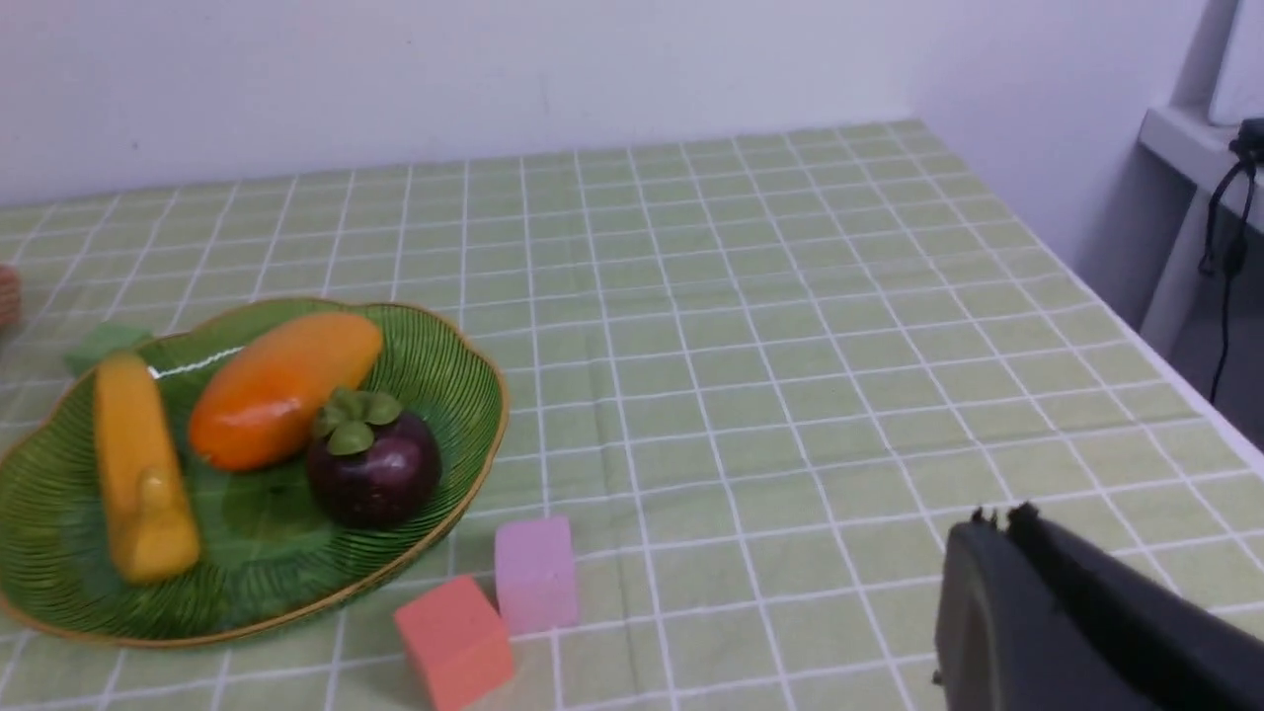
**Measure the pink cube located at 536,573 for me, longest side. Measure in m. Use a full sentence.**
In real life, the pink cube located at 536,573 is about 0.050 m long.

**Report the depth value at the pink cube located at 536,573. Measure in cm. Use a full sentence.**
The pink cube located at 536,573 appears at a camera distance of 39.7 cm.

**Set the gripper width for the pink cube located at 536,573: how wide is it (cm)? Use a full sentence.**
The span of the pink cube located at 536,573 from edge to edge is 3.5 cm.

